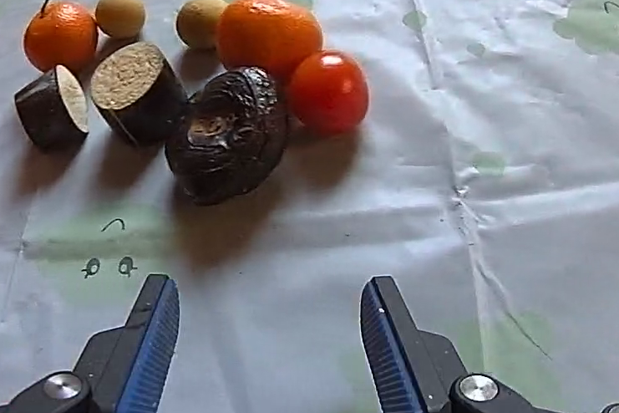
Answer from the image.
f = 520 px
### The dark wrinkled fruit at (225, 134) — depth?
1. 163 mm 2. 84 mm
1. 163 mm

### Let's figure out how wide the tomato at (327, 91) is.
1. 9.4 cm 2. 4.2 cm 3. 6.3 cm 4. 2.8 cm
4. 2.8 cm

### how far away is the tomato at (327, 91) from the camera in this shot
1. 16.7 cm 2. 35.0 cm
1. 16.7 cm

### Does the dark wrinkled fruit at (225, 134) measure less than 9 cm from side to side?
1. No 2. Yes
2. Yes

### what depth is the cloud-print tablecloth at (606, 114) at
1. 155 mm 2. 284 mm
1. 155 mm

